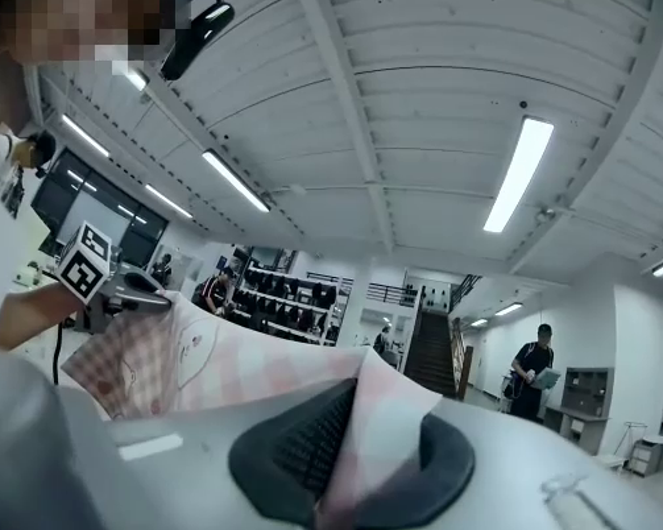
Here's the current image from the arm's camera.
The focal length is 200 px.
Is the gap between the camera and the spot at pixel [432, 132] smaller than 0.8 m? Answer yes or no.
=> no
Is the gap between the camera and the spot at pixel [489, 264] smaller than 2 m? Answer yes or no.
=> no
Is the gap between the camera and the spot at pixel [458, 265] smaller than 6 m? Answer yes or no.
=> yes
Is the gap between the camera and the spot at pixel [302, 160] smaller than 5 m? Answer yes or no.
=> yes
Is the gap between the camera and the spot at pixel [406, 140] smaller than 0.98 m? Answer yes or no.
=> no
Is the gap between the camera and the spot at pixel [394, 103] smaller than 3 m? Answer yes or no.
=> yes
